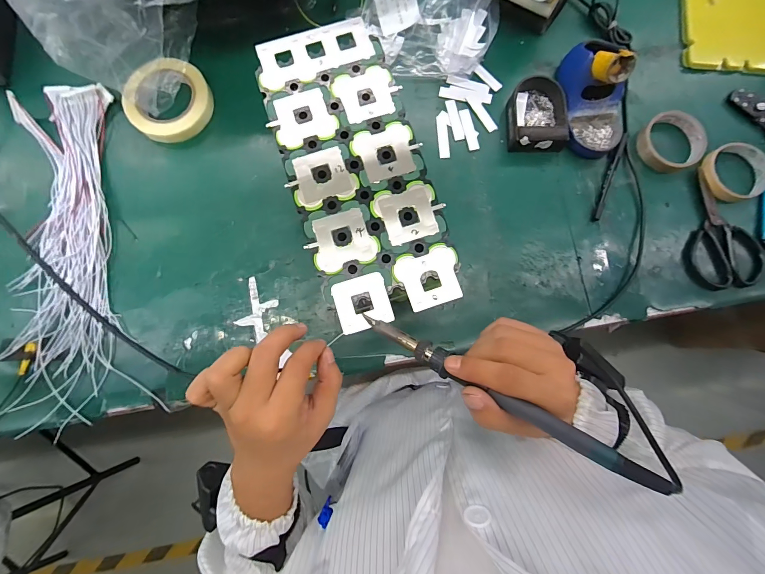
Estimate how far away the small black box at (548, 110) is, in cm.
50.5
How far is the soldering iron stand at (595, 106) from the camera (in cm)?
48.2
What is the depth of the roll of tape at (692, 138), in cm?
51.0
